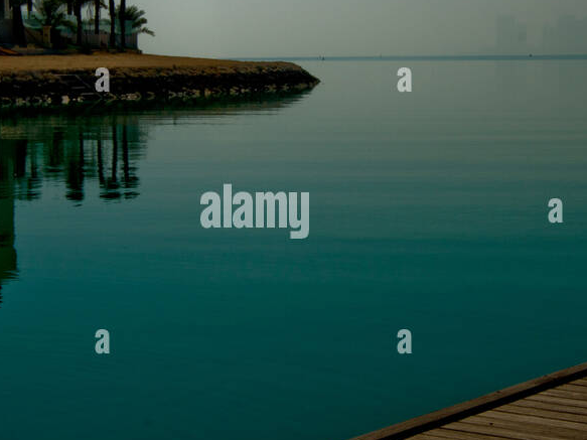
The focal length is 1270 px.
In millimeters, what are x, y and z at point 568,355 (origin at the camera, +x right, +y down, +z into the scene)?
(3084, 1528, 14295)

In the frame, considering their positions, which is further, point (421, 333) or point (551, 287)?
point (551, 287)

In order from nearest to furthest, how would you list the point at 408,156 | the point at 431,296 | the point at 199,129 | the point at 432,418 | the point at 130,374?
the point at 432,418, the point at 130,374, the point at 431,296, the point at 408,156, the point at 199,129

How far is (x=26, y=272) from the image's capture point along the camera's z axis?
63.8 feet

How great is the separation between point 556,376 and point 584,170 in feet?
90.3

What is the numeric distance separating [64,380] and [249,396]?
201 cm

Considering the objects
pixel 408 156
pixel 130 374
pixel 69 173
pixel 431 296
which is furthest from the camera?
pixel 408 156

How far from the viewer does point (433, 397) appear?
12454 mm

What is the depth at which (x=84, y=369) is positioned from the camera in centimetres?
1343

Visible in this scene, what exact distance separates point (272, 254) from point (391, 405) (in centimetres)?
926

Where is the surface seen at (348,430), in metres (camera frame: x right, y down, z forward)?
(0.50, 1.90, 11.40)

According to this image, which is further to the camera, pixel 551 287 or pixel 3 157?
pixel 3 157

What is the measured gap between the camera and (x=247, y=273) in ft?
63.4

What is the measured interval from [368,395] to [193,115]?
5220cm

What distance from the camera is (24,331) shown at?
15.2m

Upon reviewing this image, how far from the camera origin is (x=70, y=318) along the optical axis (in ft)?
52.4

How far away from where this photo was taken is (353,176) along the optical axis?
114 ft

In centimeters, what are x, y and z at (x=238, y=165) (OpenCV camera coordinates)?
(-163, -159, 3725)

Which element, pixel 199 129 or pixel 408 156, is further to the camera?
pixel 199 129

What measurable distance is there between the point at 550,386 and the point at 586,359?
4475 mm

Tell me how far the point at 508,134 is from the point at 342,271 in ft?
116

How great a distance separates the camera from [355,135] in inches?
2080

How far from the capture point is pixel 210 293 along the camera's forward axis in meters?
17.6
